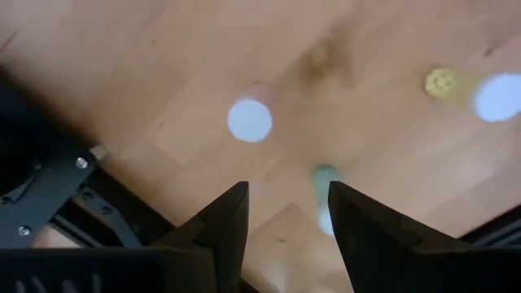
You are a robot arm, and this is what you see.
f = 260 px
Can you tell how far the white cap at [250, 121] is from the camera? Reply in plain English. From where the picture was taken, the white cap at [250, 121] is about 0.157 m away.
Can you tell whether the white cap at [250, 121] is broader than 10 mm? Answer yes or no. yes
